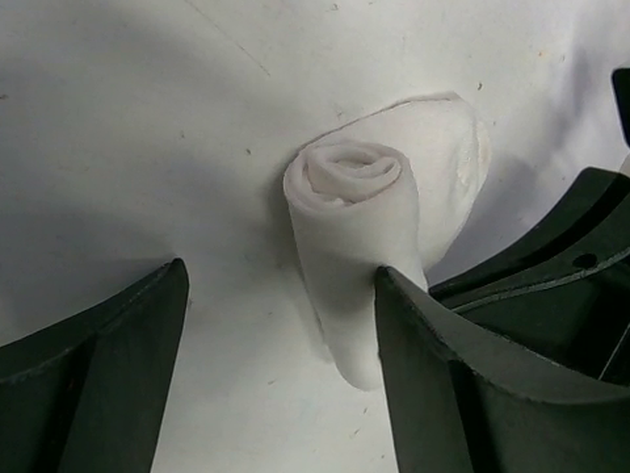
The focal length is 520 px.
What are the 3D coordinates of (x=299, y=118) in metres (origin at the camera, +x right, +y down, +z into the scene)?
(-0.005, -0.036, 0.155)

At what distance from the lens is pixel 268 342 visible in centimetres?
19.2

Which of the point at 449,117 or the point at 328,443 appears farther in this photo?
the point at 328,443

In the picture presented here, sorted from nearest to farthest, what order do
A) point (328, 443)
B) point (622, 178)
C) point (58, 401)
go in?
point (58, 401) < point (622, 178) < point (328, 443)

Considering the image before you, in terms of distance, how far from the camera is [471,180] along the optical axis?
0.672ft

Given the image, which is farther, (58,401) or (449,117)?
(449,117)

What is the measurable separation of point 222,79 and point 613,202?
16.2 centimetres

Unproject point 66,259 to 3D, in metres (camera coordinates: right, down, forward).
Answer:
(-0.062, 0.006, 0.127)

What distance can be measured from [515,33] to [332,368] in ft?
0.53

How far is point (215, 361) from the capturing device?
7.02 inches

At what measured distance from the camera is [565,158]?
0.29m

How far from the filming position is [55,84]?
108mm

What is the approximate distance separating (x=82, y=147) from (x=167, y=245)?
38 millimetres

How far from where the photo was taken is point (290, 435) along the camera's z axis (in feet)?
0.76

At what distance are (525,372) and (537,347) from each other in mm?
131

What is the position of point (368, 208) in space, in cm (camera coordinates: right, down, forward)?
(1.5, -0.8, 14.3)

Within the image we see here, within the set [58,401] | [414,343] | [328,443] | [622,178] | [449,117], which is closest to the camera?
[58,401]

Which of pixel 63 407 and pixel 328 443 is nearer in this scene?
pixel 63 407

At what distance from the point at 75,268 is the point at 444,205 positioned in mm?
128

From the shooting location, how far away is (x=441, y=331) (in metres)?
0.10

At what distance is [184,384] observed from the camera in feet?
0.57

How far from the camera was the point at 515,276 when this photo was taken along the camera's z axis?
19.3 centimetres

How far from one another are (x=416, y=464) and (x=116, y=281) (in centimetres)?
8.8
